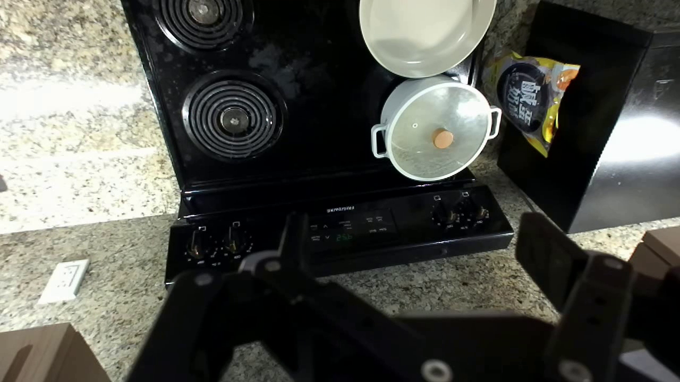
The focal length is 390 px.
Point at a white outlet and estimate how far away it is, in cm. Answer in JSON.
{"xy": [67, 276], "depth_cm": 85.5}
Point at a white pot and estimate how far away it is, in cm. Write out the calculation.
Location: (433, 104)
Edges: (404, 175), (463, 84)
Apparent size = sqrt((463 - 404)^2 + (175 - 84)^2) = 108 px
Real size: about 22.7 cm
Distance from the camera = focal length * real size / apparent size = 390 * 22.7 / 108 = 82.0 cm
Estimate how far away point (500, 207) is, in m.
1.05
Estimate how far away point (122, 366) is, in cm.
69.8
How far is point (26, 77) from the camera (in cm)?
79.0
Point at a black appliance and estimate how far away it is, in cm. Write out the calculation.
Location: (603, 184)
Edges: (579, 231), (623, 24)
Apparent size = sqrt((623 - 579)^2 + (231 - 24)^2) = 212 px
Real size: about 45.3 cm
Distance from the camera = focal length * real size / apparent size = 390 * 45.3 / 212 = 83.3 cm
